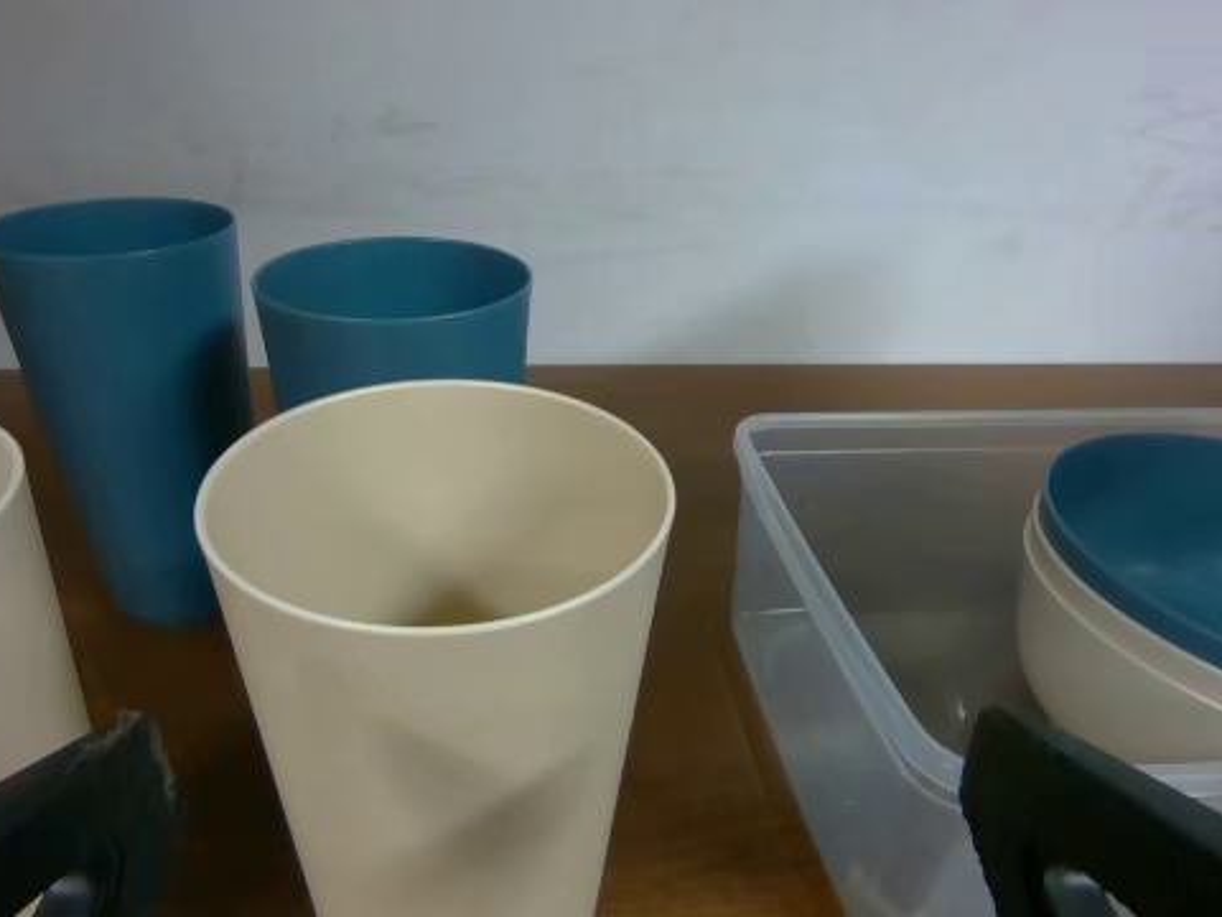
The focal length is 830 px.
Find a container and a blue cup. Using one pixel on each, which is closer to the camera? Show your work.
Container: at (889, 495), depth ≈ 35.8 cm
Blue cup: at (113, 278), depth ≈ 28.0 cm
Compare the depths: 28.0 < 35.8
Closer to the camera: blue cup
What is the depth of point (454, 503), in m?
0.210
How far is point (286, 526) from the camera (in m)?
0.184
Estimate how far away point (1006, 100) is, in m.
0.593
